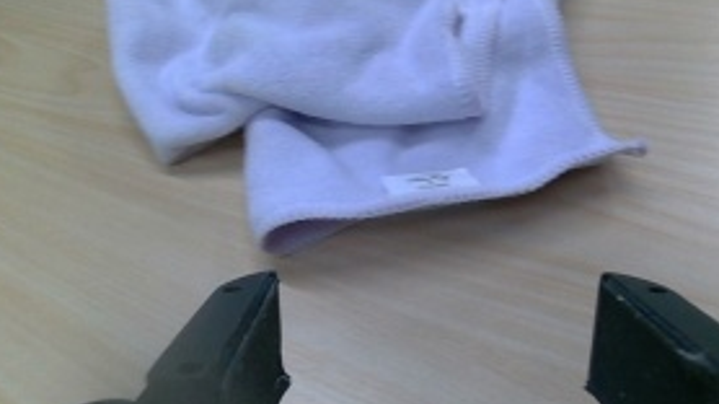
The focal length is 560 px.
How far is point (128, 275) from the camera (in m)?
0.212
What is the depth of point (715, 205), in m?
0.189
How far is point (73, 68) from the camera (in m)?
0.317
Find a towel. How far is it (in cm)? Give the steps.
Location: (389, 73)
Edge pixels: (130, 110), (588, 110)
Apparent span = 588 − 130 = 458 px
Real span ≈ 20.5 cm
Depth = focal length × real span / apparent span = 560 × 20.5 / 458 = 25.1 cm
